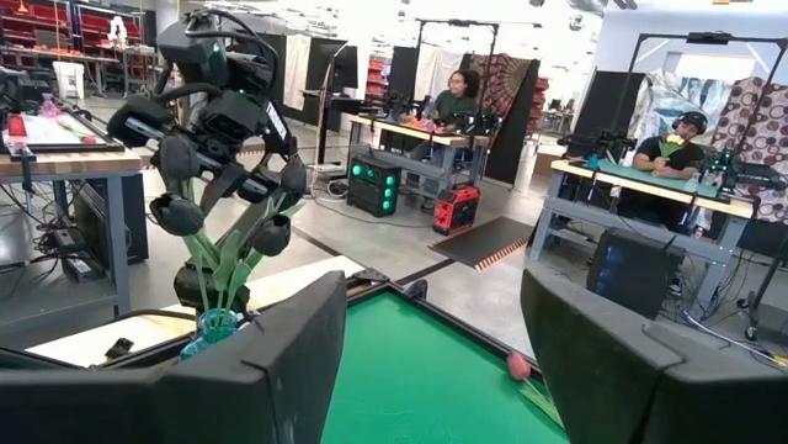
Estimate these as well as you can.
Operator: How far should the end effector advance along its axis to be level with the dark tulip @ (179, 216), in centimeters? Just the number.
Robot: 29.4
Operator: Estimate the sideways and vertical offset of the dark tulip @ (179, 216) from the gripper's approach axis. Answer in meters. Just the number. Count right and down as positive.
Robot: (-0.234, 0.089)
